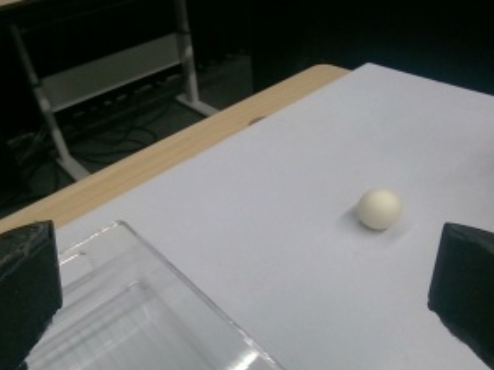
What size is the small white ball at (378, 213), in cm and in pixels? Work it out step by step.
Real span ≈ 3.9 cm
Opposite edges: (378, 189), (378, 229)
Span in pixels = 229 - 189 = 40 px
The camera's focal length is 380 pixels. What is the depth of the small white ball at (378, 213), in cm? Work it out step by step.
Depth = focal length · real span / span in pixels = 380 · 3.9 / 40 = 37.0 cm
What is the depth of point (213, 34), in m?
2.401
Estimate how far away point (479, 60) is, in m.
0.696
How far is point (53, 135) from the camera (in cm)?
170.1
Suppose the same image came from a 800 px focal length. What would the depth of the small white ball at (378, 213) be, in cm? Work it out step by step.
Depth = focal length · real span / span in pixels = 800 · 3.9 / 40 = 78.0 cm
